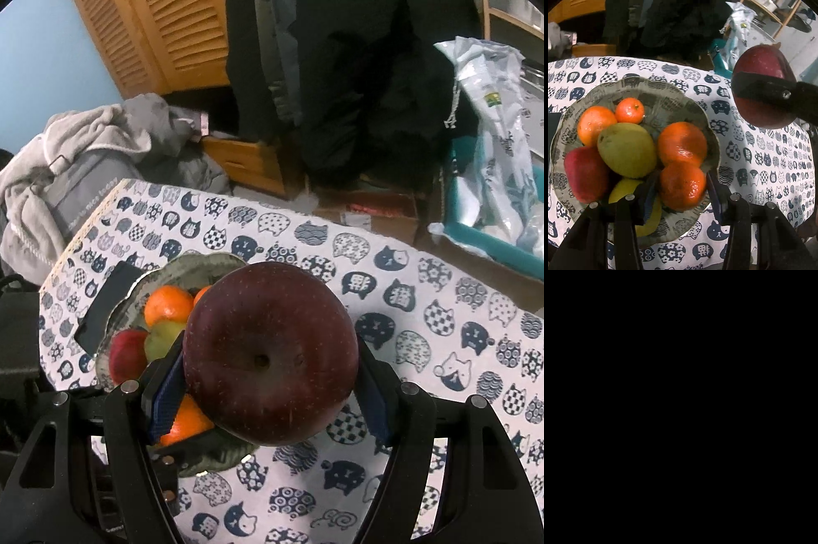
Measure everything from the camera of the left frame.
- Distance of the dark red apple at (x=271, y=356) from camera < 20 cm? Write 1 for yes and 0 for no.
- 1
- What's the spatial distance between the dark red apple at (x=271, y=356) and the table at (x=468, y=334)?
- 247 mm
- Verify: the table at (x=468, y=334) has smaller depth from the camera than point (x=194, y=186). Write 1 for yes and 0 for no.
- 1
